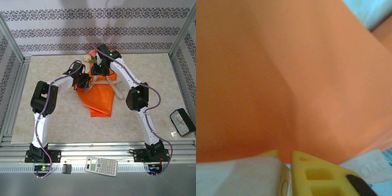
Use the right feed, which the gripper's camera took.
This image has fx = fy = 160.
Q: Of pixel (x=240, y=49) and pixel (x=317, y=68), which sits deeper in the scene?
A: Pixel (x=317, y=68).
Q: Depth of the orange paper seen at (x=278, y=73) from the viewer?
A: 3.2 inches.
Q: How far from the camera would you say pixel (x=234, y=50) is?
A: 2.7 inches.
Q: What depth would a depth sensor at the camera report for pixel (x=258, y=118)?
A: 3.4 inches.
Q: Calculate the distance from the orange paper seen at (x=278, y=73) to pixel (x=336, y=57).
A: 1.4 inches.
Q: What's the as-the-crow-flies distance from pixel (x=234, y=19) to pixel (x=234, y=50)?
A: 0.5 inches.
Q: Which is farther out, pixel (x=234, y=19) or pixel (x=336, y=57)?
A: Pixel (x=336, y=57).
